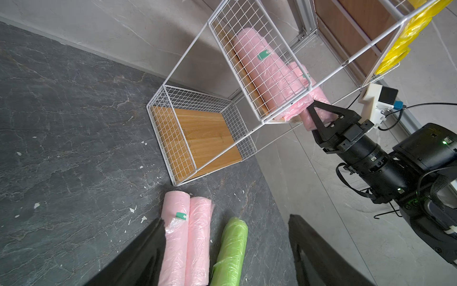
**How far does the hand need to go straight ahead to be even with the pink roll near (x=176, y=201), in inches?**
5.8 inches

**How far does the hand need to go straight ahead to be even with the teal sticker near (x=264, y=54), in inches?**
8.1 inches

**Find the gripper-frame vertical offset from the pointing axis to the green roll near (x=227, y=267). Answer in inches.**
down: 10.1 inches

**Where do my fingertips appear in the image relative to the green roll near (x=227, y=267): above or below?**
above

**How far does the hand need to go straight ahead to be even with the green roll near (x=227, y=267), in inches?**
4.1 inches

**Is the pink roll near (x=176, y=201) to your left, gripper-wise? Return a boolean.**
true

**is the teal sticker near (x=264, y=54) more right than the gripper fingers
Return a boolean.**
true

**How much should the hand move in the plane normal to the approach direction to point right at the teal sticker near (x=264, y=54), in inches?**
right: 2.2 inches; up: 3.3 inches

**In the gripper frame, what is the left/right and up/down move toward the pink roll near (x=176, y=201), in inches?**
left: 3.7 inches; down: 5.5 inches

